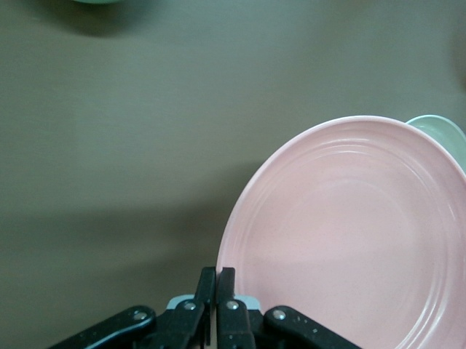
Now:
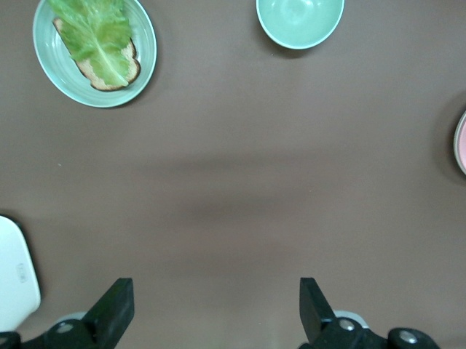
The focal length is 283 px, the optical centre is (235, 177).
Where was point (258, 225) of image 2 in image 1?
out of view
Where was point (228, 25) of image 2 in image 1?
out of view
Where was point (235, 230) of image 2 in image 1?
out of view
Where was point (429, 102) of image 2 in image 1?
hidden
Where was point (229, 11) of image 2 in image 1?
out of view
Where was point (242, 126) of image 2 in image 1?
out of view
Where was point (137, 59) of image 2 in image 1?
out of view
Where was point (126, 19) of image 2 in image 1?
out of view
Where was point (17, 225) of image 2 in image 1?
out of view
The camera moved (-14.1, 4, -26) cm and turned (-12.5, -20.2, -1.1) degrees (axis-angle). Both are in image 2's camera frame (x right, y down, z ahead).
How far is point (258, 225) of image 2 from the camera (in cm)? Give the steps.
Same point in image 1: out of view, so can't triangulate
Depth by eye ≈ 57.4 cm
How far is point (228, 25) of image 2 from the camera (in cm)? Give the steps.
Same point in image 1: out of view, so can't triangulate
Depth by eye ≈ 47.7 cm
